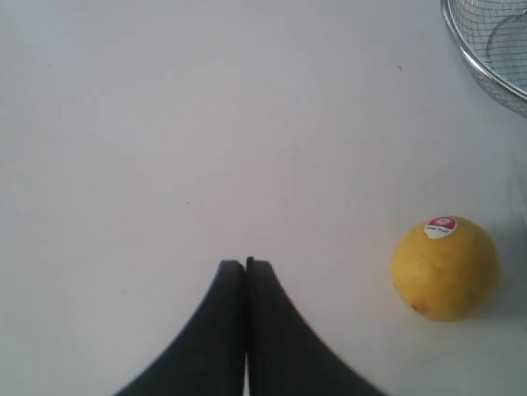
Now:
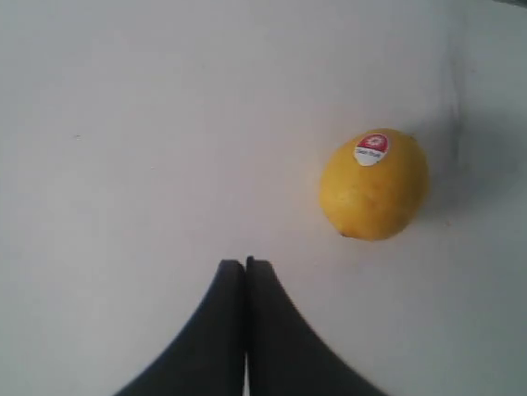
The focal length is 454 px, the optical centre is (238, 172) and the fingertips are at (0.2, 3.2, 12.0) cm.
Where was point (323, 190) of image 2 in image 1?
[394, 263]
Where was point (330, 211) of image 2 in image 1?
[399, 283]
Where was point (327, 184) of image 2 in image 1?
[398, 256]
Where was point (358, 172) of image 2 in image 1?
[427, 243]
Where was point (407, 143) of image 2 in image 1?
[474, 228]
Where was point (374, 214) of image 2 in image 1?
[442, 283]
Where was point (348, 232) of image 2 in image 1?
[418, 303]
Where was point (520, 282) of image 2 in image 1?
out of view
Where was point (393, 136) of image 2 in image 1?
[461, 220]
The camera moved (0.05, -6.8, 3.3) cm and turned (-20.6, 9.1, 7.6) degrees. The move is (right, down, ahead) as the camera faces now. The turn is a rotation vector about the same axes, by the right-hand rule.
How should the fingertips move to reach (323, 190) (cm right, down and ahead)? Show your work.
Match in image 1: (394, 263)
Lens distortion: small
Corrected for the turn = (394, 263) rotated by (20.6, -9.1, -7.6) degrees = (316, 82)
Parallax in y = 82 - 190 = -108 px
Pixels from centre = 82 - 172 = -90 px
Depth = (focal length * move down - pixels from centre * move ahead) / parallax = (454 * (-6.8) - (-90) * 3.3) / (-108) = (-3087.2 - (-297)) / (-108) = -2790.2 / (-108) = 25.8 cm
Right of the camera = (x - centre x) * depth / focal length = (323 - 238) * 25.8 / 454 = 4.8 cm
Down from the camera = (y - centre y) * depth / focal length = (190 - 172) * 25.8 / 454 = 1.0 cm
From the fingertips = (right, down, depth) - fingertips = (4.8, 1.0, 25.8) - (0.2, 3.2, 12.0) = (4.6, -2.2, 13.8) cm
Between the fingers? no
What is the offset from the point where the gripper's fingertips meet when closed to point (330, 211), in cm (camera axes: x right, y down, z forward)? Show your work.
Match in image 1: (399, 283)
Lens distortion: small
Corrected for the turn = (399, 283) rotated by (20.6, -9.1, -7.6) degrees = (321, 100)
Parallax in y = 100 - 211 = -111 px
Pixels from centre = 100 - 172 = -72 px
Depth = (focal length * move down - pixels from centre * move ahead) / parallax = (454 * (-6.8) - (-72) * 3.3) / (-111) = (-3087.2 - (-237.6)) / (-111) = -2849.6 / (-111) = 25.7 cm
Right of the camera = (x - centre x) * depth / focal length = (330 - 238) * 25.7 / 454 = 5.2 cm
Down from the camera = (y - centre y) * depth / focal length = (211 - 172) * 25.7 / 454 = 2.2 cm
From the fingertips = (right, down, depth) - fingertips = (5.2, 2.2, 25.7) - (0.2, 3.2, 12.0) = (5.0, -1.0, 13.7) cm
Between the fingers? no
